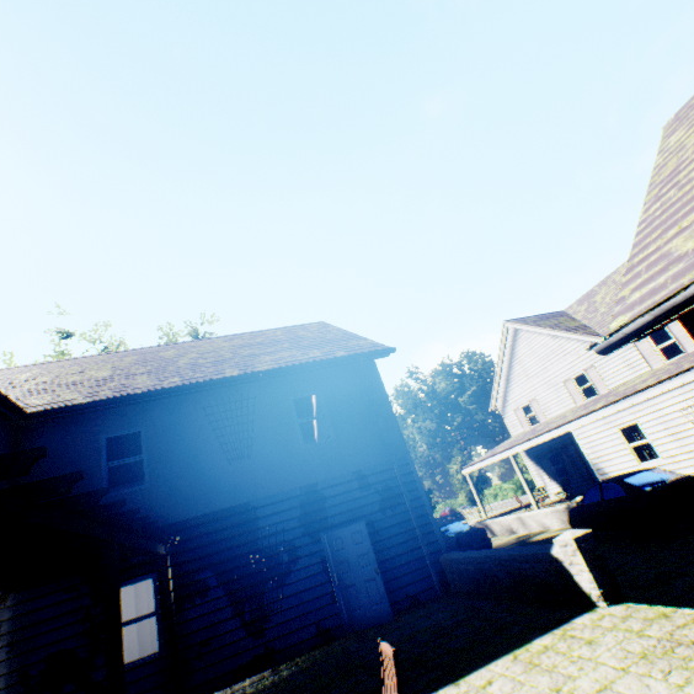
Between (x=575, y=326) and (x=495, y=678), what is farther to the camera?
(x=575, y=326)

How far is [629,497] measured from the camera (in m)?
11.7

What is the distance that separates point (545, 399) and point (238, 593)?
22571 mm

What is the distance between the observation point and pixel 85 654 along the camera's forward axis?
8.13 meters

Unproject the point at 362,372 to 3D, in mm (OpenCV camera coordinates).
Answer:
(461, 815, 12669)

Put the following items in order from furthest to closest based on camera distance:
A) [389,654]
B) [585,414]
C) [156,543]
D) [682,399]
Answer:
1. [585,414]
2. [682,399]
3. [156,543]
4. [389,654]

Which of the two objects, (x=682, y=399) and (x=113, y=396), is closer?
(x=113, y=396)

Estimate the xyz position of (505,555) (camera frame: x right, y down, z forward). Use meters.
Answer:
(3.17, 4.22, 8.17)

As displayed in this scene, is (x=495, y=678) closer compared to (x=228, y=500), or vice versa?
(x=495, y=678)

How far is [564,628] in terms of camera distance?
5871mm

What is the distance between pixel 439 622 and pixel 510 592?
1556 mm

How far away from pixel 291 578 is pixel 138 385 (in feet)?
21.9

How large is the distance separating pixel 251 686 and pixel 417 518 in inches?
211

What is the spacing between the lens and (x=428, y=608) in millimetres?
9410

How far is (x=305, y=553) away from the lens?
32.9ft

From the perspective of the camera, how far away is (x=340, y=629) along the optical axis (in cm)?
945

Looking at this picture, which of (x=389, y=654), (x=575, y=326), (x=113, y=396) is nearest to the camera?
(x=389, y=654)

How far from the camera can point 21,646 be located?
7937 mm

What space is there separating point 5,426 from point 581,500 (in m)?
17.1

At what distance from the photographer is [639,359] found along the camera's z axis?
19972 millimetres

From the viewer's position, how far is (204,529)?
31.8 ft

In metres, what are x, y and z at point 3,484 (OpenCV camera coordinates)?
(-7.79, 3.11, 8.74)

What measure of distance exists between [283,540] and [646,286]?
9231 mm
